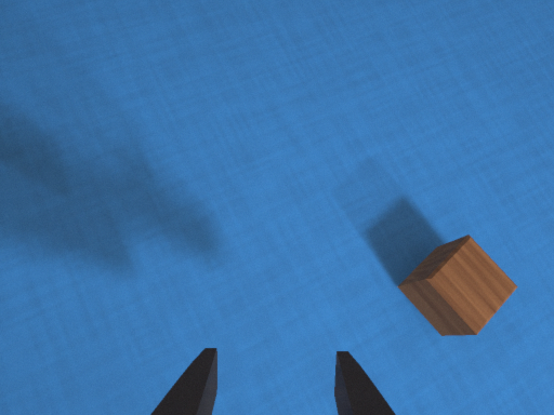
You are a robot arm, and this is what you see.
Find the left/right offset of the block at [458, 288] relative to the tips of the gripper. -> Right: 8.8 cm
Is pixel [311, 108] on the left or right of the gripper as seen in the photo? -> Right
How far to the left or right of where the gripper is pointing is pixel [473, 175]? -> Right: 12.3 cm
lateral delta fingertips to pixel [253, 406] -> Left: 1.2 cm
Looking at the wrist camera feed, what's the up/down separation between the block at [458, 288] and the gripper's pointing line? -> Up: 1.0 cm
